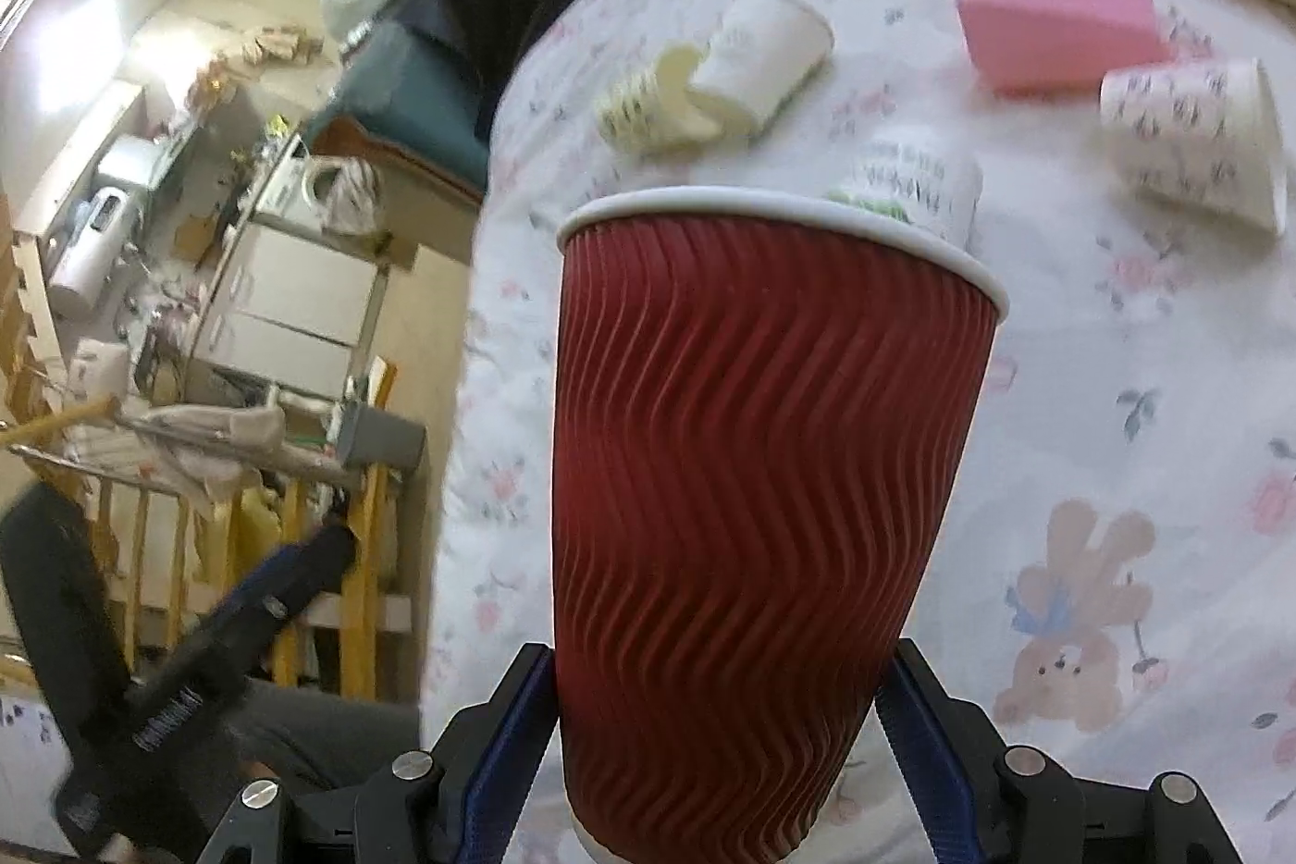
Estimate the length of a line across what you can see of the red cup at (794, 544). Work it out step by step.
Physical size ≈ 6.6 cm
Edges: (552, 539), (932, 548)
Apparent size = √((932 - 552)² + (548 - 539)²) = 380 px
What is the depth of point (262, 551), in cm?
142.1
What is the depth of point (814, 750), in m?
0.097
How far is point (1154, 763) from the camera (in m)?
0.127
